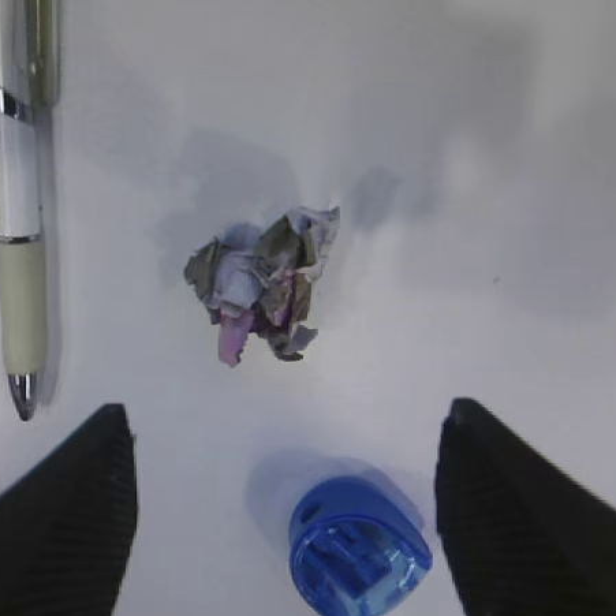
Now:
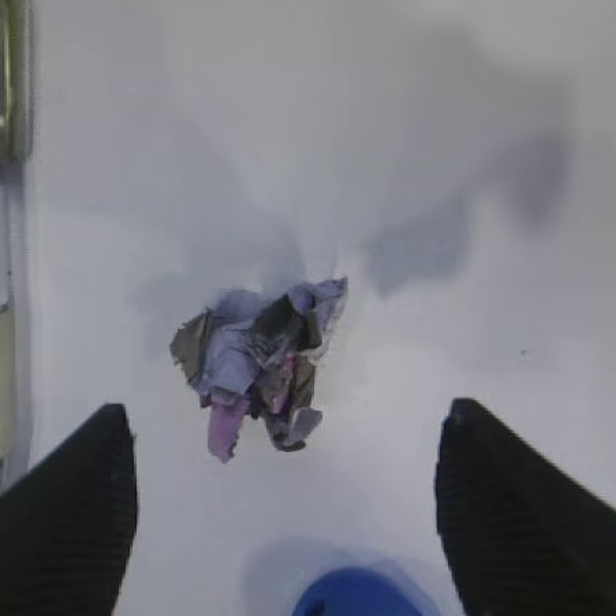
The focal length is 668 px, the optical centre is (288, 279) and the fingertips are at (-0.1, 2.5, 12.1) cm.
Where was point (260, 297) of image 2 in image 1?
[262, 228]
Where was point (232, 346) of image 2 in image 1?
[239, 268]
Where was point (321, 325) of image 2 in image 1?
[316, 246]
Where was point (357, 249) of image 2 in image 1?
[347, 184]
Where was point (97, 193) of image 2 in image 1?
[118, 134]
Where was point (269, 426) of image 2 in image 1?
[271, 341]
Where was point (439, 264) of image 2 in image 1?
[418, 199]
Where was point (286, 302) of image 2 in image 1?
[285, 222]
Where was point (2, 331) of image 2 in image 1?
[34, 256]
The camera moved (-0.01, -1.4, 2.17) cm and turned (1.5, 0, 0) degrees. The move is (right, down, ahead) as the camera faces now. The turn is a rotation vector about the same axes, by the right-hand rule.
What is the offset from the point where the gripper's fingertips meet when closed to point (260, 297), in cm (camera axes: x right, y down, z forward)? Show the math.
Match in image 1: (262, 228)
Lens distortion: small
Corrected for the turn = (262, 228) rotated by (-1.5, 0, 0) degrees = (262, 246)
Shift in y = 246 - 297 = -51 px
Pixels from centre = 246 - 279 = -33 px
Depth = (focal length * move down - pixels from centre * move ahead) / shift = (668 * (-1.4) - (-33) * 2.17) / (-51) = (-935.2 - (-71.61)) / (-51) = -863.59 / (-51) = 16.9 cm
Right of the camera = (x - centre x) * depth / focal length = (260 - 288) * 16.9 / 668 = -0.7 cm
Down from the camera = (y - centre y) * depth / focal length = (297 - 279) * 16.9 / 668 = 0.5 cm
Offset = (right, down, depth) - fingertips = (-0.7, 0.5, 16.9) - (-0.1, 2.5, 12.1) = (-0.6, -2.0, 4.8) cm
Would the fingertips close on that exact spot? no
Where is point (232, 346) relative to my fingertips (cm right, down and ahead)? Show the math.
Match in image 1: (239, 268)
Lens distortion: small
Corrected for the turn = (239, 268) rotated by (-1.5, 0, 0) degrees = (239, 285)
Shift in y = 285 - 346 = -61 px
Pixels from centre = 285 - 279 = 6 px
Depth = (focal length * move down - pixels from centre * move ahead) / shift = (668 * (-1.4) - 6 * 2.17) / (-61) = (-935.2 - 13.02) / (-61) = -948.22 / (-61) = 15.5 cm
Right of the camera = (x - centre x) * depth / focal length = (232 - 288) * 15.5 / 668 = -1.3 cm
Down from the camera = (y - centre y) * depth / focal length = (346 - 279) * 15.5 / 668 = 1.6 cm
Offset = (right, down, depth) - fingertips = (-1.3, 1.6, 15.5) - (-0.1, 2.5, 12.1) = (-1.2, -0.9, 3.4) cm
Would the fingertips close on that exact spot? no
